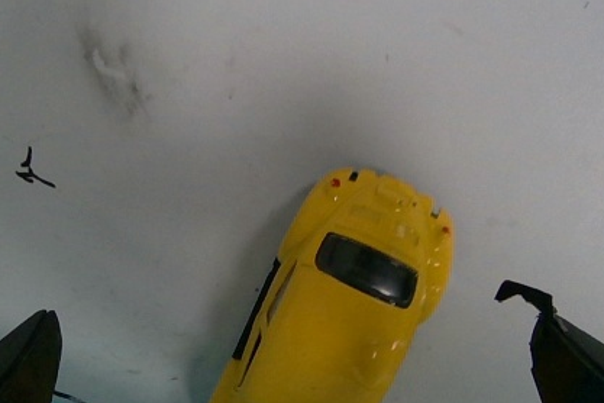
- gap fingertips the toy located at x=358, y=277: 2.0 in
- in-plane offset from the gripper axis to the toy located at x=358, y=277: 0.9 in right, 0.9 in down
